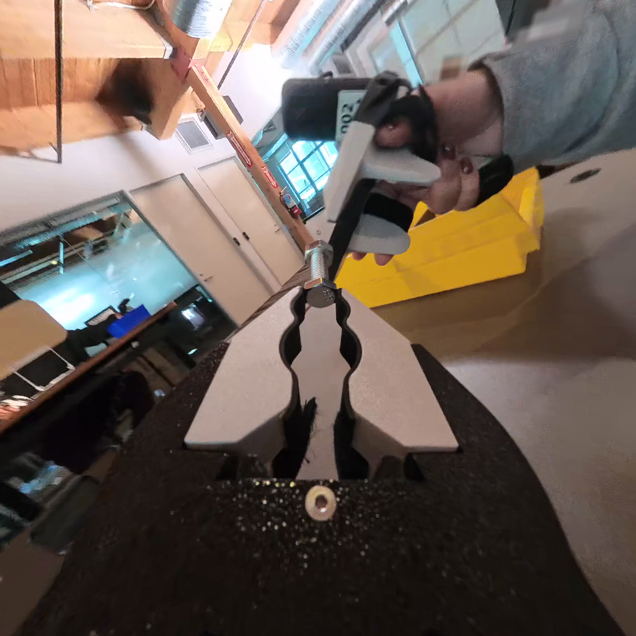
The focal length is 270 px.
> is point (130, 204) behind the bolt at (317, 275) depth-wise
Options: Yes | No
Yes
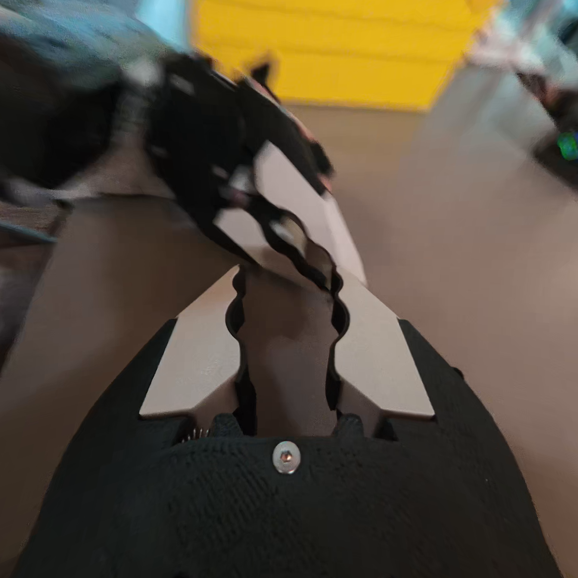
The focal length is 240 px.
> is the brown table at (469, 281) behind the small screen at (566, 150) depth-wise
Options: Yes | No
No
